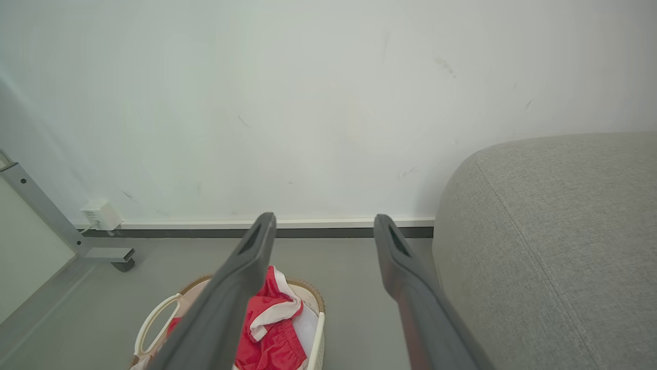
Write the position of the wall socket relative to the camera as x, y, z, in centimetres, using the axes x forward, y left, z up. (78.2, 73.8, -2.2)
